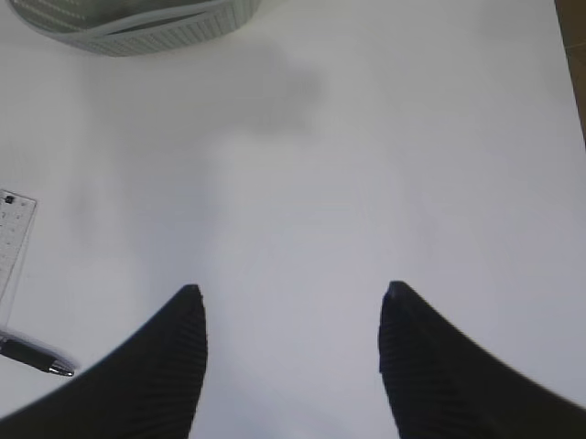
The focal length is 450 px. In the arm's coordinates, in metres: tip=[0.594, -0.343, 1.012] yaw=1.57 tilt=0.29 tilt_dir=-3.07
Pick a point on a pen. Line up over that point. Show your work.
Pen: at (15, 349)
Going straight down, the gripper lands at: (289, 197)
Gap right in the picture ≈ -0.201 m
Gap up in the picture ≈ -0.111 m
Picture right, in the arm's axes = (cos(yaw), sin(yaw)) = (cos(1.57), sin(1.57)) = (0.001, 1.000)
Picture up, in the arm's axes = (-sin(yaw), cos(yaw)) = (-1.000, 0.001)
Move = gap right * picture right + gap up * picture up = -0.201 * (0.001, 1.000) + (-0.111) * (-1.000, 0.001) = (0.111, -0.201) m
Target = tip + move = (0.594, -0.343) + (0.111, -0.201) = (0.705, -0.544) m
Distance to move = sqrt(0.111^2 + (-0.201)^2) = 0.230 m
Lined up before moving (within 0.02 m)? 0.230 >= 0.02, so no
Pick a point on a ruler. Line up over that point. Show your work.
Ruler: at (16, 208)
Going straight down, the gripper lands at: (289, 197)
Gap right in the picture ≈ -0.202 m
Gap up in the picture ≈ -0.008 m
Picture right, in the arm's axes = (cos(yaw), sin(yaw)) = (cos(1.57), sin(1.57)) = (0.001, 1.000)
Picture up, in the arm's axes = (-sin(yaw), cos(yaw)) = (-1.000, 0.001)
Move = gap right * picture right + gap up * picture up = -0.202 * (0.001, 1.000) + (-0.008) * (-1.000, 0.001) = (0.008, -0.202) m
Target = tip + move = (0.594, -0.343) + (0.008, -0.202) = (0.602, -0.545) m
Distance to move = sqrt(0.008^2 + (-0.202)^2) = 0.202 m
Lined up before moving (within 0.02 m)? 0.202 >= 0.02, so no
